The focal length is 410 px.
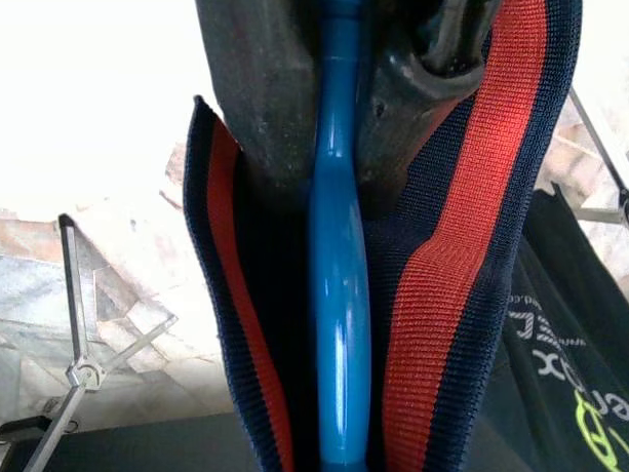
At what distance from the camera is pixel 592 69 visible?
0.816m

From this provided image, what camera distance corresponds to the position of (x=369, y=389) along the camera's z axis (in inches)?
2.88

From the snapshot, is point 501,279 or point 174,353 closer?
point 501,279

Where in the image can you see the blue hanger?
[339,299]

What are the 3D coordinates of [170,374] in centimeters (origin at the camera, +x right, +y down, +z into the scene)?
(-51.5, 49.4, 144.9)

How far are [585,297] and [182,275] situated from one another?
933 mm

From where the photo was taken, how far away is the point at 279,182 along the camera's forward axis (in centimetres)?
7.8

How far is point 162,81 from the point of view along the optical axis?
2.596ft

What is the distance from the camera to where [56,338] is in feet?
4.240

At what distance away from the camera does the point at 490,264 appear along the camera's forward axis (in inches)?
3.45

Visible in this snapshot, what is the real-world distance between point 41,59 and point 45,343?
945 millimetres

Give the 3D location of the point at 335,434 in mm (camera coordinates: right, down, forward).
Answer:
(4, 35, 71)

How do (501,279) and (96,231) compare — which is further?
(96,231)

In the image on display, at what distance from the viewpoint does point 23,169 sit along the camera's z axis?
901 mm

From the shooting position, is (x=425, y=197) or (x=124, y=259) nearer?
(x=425, y=197)

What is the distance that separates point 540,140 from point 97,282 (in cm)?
124.1

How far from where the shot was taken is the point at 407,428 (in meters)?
0.073

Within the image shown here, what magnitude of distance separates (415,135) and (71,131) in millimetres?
961
